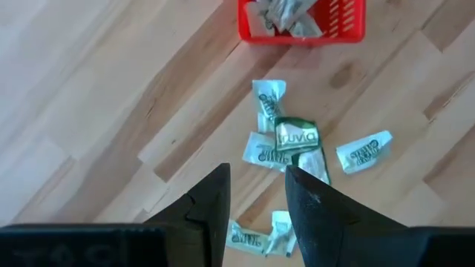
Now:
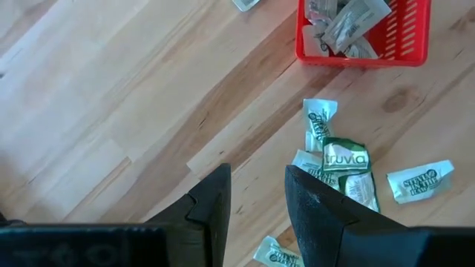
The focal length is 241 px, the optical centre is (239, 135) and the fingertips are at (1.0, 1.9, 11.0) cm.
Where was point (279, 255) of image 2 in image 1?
[241, 235]
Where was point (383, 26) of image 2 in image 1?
[326, 1]
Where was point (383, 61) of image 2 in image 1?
[326, 39]
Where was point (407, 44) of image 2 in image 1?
[348, 20]
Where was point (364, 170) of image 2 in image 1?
[315, 147]
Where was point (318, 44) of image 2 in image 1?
[262, 23]
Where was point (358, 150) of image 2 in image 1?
[308, 127]
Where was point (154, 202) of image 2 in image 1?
[108, 200]
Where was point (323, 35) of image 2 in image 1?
[267, 12]
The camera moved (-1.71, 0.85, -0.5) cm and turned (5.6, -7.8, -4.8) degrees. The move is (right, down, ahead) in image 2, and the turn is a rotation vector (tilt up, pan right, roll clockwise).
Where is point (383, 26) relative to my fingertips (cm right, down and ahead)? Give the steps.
Match in image 1: (326, 1)
Lens distortion: small
With the camera's turn undone = (326, 1) rotated by (-5.6, 7.8, 4.8) degrees = (370, 32)
Disparity in x = 370 - 383 = -13 px
Pixels from centre = 370 - 239 = 131 px
Depth = (focal length * move right - pixels from centre * move ahead) / disparity = (241 * (-1.71) - 131 * (-0.5)) / (-13) = (-412.11 - (-65.5)) / (-13) = -346.61 / (-13) = 26.7 cm
Right of the camera ≈ 16.2 cm
Down from the camera ≈ -12.3 cm
Offset = (right, down, depth) - fingertips = (16.2, -12.3, 26.7) - (1.0, 1.9, 11.0) = (15.2, -14.2, 15.7) cm
Between the fingers? no
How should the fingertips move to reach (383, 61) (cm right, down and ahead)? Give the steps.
Match in image 1: (326, 39)
Lens distortion: small, but the shift is too small to rely on once the turn is undone
Depth ≈ 21.5 cm
Right of the camera ≈ 13.0 cm
Down from the camera ≈ -6.7 cm
Offset = (right, down, depth) - fingertips = (13.0, -6.7, 21.5) - (1.0, 1.9, 11.0) = (12.0, -8.6, 10.5) cm
Between the fingers? no
